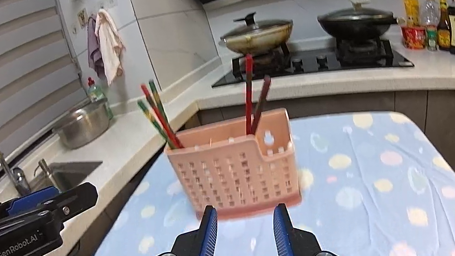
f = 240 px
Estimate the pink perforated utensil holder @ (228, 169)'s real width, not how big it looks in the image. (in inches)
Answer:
7.0
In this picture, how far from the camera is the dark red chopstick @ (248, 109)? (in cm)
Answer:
31.4
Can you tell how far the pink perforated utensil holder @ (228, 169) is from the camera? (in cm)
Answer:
34.8
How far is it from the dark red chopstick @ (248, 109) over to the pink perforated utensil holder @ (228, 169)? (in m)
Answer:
0.092
